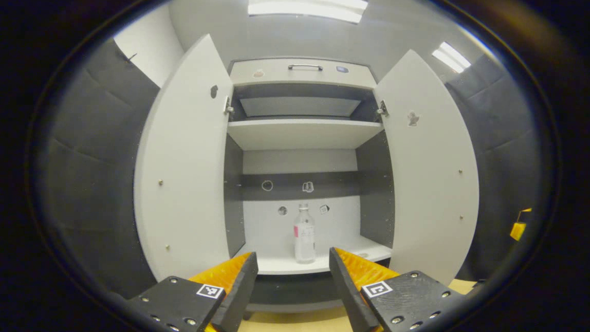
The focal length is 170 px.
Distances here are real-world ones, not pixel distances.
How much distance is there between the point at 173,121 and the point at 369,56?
189.6 cm

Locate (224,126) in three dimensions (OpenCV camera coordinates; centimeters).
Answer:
(-20.1, -13.0, 43.0)

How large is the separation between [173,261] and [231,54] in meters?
2.11

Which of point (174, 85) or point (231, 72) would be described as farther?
point (231, 72)

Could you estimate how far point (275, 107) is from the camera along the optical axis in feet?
2.05

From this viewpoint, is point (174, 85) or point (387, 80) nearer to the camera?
point (174, 85)

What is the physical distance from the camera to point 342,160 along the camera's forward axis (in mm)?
708

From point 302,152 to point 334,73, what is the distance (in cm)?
39.1

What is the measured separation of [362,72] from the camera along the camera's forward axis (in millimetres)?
492

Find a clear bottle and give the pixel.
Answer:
[304, 236]

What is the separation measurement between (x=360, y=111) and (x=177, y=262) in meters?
0.78

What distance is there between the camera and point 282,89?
50.6 centimetres

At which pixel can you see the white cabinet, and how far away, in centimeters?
[300,133], 53.3 centimeters

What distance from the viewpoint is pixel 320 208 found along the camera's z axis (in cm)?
65.4

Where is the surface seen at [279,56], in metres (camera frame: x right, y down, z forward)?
(-0.055, -0.483, 0.505)

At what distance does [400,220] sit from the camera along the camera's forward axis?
0.36 metres

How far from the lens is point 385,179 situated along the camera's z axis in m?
0.48

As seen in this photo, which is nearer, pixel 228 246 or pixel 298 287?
pixel 228 246

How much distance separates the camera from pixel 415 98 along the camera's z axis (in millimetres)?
288
